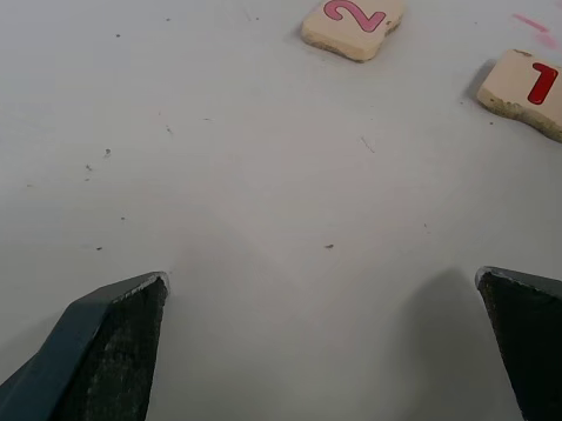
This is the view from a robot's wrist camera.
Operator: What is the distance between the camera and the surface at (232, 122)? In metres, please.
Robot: Approximately 0.134 metres
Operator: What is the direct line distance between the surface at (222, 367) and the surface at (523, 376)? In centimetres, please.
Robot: Approximately 5.7 centimetres
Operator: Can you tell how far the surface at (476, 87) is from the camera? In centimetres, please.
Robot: Approximately 15.2 centimetres
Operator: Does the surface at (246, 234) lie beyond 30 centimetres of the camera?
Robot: No
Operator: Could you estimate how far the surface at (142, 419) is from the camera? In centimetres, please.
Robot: Approximately 8.4 centimetres
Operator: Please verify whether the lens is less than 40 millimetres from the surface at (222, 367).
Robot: No
